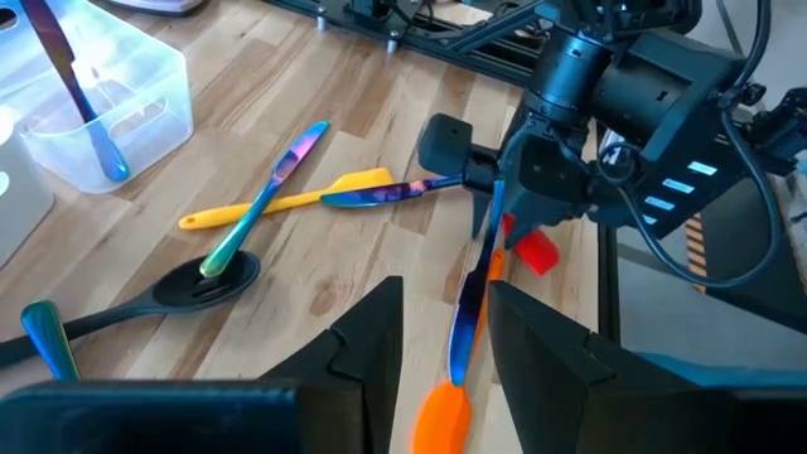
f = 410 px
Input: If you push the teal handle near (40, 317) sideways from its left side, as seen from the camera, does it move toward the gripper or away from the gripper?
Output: Toward the gripper
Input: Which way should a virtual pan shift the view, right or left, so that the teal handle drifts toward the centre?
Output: Left
